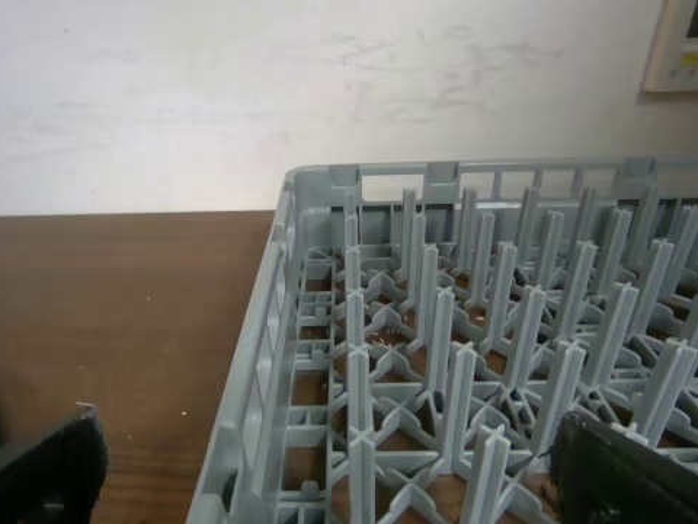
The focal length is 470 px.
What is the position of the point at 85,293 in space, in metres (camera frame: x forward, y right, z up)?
(0.460, -0.265, -0.031)

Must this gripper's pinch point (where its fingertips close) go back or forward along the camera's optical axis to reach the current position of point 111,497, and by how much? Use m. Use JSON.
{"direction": "forward", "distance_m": 0.173}

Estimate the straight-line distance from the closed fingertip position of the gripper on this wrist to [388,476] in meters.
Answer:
0.187

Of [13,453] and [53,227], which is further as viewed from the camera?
[53,227]

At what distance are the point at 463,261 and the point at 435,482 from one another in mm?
226

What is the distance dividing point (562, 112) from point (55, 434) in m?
0.560

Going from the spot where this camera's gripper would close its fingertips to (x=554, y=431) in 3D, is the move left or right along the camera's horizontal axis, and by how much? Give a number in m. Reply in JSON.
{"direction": "right", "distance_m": 0.120}

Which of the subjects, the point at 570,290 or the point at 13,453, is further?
the point at 570,290

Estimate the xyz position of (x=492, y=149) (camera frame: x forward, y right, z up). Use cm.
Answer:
(54.5, 16.3, 12.9)

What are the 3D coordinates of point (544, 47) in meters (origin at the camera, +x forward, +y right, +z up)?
(0.489, 0.200, 0.220)

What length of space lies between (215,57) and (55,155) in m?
0.246

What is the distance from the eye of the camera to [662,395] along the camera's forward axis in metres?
0.253

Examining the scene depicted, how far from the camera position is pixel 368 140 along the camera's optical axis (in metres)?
0.545

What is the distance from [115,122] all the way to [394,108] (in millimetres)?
329

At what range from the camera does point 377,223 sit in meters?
0.459

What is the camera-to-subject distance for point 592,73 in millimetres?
501

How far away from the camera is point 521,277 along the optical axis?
42.8 centimetres

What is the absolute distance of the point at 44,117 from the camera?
0.544 meters

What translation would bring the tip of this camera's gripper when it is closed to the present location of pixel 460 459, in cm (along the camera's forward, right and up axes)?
(17.5, 6.7, -7.7)

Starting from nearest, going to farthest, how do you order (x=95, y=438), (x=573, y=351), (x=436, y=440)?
1. (x=95, y=438)
2. (x=573, y=351)
3. (x=436, y=440)

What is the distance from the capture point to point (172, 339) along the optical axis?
0.395m

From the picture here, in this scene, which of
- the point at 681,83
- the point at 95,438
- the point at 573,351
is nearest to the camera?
the point at 95,438

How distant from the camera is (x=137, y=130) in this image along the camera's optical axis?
0.548 meters

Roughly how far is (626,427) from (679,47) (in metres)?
0.396

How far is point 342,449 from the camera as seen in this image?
0.924ft

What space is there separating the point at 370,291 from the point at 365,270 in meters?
0.036

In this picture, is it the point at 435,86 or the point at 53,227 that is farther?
the point at 53,227
